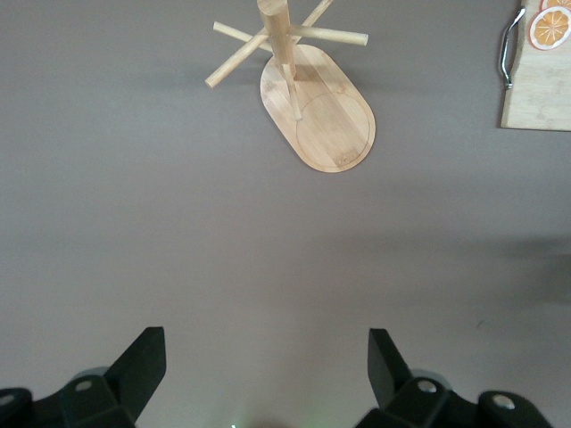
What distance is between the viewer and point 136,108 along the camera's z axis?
584mm

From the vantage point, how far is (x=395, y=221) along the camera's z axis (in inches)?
23.77

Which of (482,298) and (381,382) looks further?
(482,298)

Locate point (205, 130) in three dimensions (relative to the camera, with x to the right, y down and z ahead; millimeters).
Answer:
(-140, -148, 586)

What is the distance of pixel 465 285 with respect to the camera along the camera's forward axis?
62.2cm

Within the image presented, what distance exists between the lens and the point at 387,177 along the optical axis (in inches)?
23.21

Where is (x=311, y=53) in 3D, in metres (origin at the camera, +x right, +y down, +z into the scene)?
(0.037, -0.261, 0.544)

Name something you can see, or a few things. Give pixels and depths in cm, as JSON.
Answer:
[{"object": "rack", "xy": [325, 111], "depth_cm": 56.3}, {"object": "board", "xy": [539, 90], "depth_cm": 53.8}]

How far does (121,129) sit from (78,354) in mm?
454

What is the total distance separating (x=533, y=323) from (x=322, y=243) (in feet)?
1.37

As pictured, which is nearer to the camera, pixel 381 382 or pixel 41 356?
pixel 381 382

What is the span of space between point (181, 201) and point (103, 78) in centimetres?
24.2

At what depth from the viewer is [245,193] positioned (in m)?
0.61

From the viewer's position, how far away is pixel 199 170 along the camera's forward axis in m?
0.60

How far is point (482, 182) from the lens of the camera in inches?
22.99

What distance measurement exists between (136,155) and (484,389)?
78.1 centimetres

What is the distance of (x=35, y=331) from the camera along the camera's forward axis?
0.68 m

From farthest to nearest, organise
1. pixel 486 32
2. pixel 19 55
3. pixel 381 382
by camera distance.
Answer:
pixel 19 55 > pixel 486 32 > pixel 381 382
